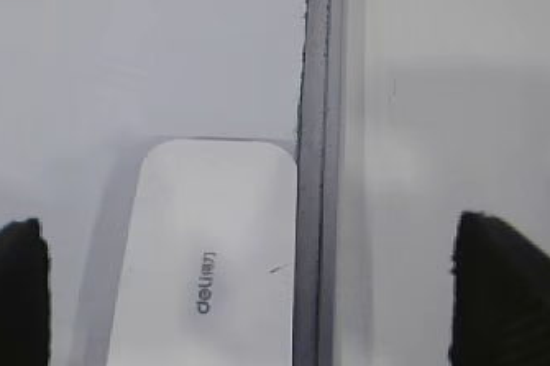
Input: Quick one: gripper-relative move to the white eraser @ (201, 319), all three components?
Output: 0.014 meters left, 0.106 meters down, 0.118 meters forward
